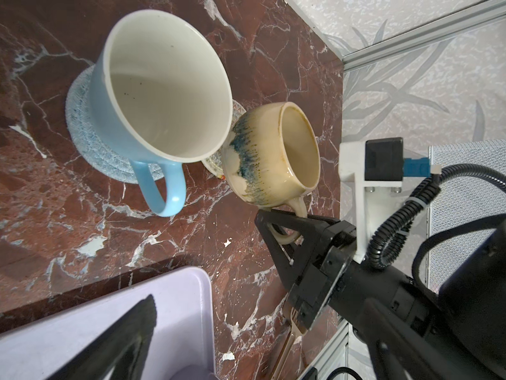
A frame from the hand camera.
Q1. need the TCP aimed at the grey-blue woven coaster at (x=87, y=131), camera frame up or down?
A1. up

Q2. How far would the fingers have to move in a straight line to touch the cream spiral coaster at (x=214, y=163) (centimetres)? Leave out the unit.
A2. 20.9

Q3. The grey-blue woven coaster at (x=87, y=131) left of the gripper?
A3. yes

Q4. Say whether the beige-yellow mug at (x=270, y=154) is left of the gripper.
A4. no

